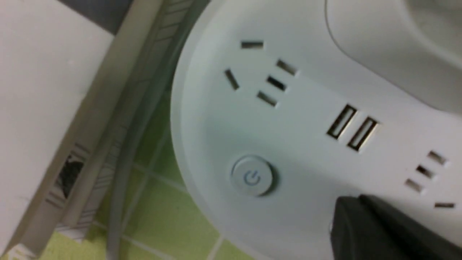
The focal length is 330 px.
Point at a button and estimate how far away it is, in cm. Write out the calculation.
Position in the image: (251, 174)
Edges: (232, 171), (272, 179)
Size in the image = sqrt((272 - 232)^2 + (179 - 171)^2) = 41 px
Physical size: about 1.6 cm
Distance from the camera = focal length * physical size / size in the image = 330 * 1.6 / 41 = 12.9 cm
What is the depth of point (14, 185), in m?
0.123
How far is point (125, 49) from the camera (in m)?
0.117
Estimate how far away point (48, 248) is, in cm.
17.6
